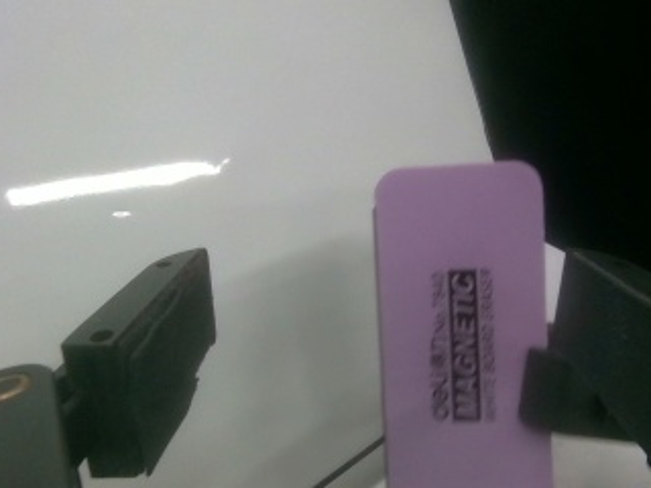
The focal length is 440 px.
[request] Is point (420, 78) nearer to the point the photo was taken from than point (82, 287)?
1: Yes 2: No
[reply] 2
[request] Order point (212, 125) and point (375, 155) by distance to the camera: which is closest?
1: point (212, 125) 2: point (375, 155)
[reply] 1
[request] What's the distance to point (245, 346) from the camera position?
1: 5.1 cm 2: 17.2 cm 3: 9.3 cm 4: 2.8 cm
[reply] 2
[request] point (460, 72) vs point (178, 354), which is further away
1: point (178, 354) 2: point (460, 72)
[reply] 2
